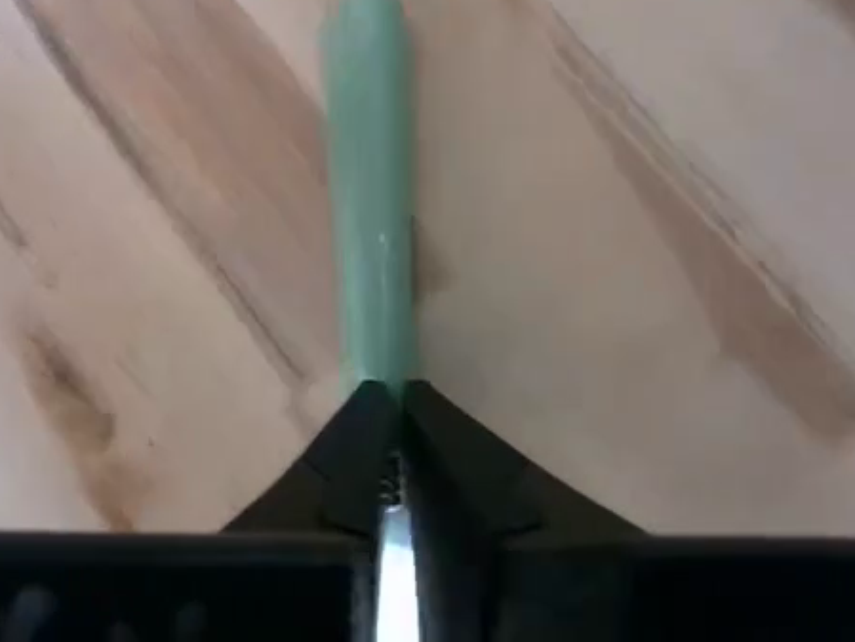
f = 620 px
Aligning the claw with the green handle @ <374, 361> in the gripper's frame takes 5 millimeters left and 16 millimeters up.
